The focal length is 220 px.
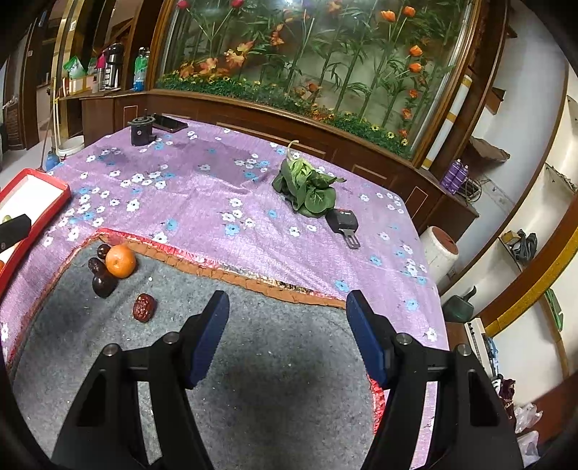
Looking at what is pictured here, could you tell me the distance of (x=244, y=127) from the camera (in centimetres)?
114.5

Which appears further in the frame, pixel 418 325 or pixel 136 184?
pixel 136 184

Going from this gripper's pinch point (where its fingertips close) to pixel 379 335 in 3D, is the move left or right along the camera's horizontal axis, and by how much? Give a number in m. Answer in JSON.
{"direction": "right", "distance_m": 0.036}

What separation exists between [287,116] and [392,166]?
26.89 inches

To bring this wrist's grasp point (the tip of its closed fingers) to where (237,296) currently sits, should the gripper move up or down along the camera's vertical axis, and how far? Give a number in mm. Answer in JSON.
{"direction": "down", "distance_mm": 27}

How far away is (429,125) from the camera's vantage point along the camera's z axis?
39.82 inches

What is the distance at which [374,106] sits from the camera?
1069mm

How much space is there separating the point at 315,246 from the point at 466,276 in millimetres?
1158

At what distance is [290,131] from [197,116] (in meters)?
0.570

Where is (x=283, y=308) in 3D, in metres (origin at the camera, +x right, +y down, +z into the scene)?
(-0.003, 0.077, 0.237)

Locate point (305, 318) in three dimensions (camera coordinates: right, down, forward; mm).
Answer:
(22, 89, 236)

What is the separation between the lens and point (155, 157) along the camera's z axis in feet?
1.304

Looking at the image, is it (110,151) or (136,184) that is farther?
(110,151)

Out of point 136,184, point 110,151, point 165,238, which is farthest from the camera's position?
point 110,151

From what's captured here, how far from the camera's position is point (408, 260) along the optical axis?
14.85 inches

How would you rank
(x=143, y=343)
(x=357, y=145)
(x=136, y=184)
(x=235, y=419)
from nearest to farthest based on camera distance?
1. (x=235, y=419)
2. (x=143, y=343)
3. (x=136, y=184)
4. (x=357, y=145)

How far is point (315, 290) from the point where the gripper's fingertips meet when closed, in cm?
14.5

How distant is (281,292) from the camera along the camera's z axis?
0.245 m

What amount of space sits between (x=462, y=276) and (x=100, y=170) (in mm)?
1561

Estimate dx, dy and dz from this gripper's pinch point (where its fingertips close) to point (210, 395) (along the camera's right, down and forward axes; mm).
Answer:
(-67, 101, 22)

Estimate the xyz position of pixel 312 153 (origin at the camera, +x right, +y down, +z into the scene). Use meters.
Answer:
(0.151, -0.487, 1.215)

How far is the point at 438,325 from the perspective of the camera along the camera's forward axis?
275 millimetres

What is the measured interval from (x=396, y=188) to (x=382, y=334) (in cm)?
141.7

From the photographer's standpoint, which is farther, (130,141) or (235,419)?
(130,141)

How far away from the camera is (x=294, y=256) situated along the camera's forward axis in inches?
12.09

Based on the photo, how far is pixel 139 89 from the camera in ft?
3.152

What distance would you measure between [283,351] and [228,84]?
1.358m
